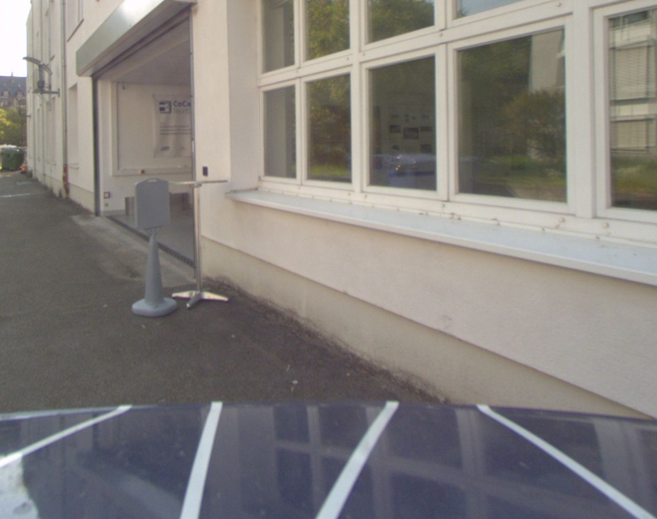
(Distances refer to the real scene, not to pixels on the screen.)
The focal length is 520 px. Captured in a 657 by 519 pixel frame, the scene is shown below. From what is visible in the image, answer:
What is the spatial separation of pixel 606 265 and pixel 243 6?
3.79 meters

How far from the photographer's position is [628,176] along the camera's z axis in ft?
8.26

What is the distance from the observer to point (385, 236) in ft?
12.2

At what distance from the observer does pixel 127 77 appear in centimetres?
916

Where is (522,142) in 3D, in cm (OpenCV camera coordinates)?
(257, -164, 768)

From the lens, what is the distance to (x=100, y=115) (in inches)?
414

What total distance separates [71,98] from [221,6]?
37.1 feet

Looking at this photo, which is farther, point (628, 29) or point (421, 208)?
point (421, 208)

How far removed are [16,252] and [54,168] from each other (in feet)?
31.8

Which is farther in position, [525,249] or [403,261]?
[403,261]

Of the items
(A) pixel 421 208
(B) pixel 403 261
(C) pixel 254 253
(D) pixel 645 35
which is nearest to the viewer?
(D) pixel 645 35

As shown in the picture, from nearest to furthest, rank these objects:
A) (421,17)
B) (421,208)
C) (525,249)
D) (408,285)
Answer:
1. (525,249)
2. (408,285)
3. (421,17)
4. (421,208)

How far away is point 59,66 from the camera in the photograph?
13917 mm

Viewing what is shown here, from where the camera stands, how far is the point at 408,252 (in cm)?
341

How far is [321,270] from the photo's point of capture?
3826 millimetres

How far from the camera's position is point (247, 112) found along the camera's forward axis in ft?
16.3

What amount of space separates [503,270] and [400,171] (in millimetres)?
4559

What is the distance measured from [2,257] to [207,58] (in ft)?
16.9

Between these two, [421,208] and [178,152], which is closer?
[421,208]

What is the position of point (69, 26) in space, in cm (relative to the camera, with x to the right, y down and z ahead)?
(-752, -661, 1301)

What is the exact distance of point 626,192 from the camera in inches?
98.1

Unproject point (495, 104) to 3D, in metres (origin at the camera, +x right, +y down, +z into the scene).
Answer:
(2.17, -2.09, 7.31)

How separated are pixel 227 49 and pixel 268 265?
2094mm
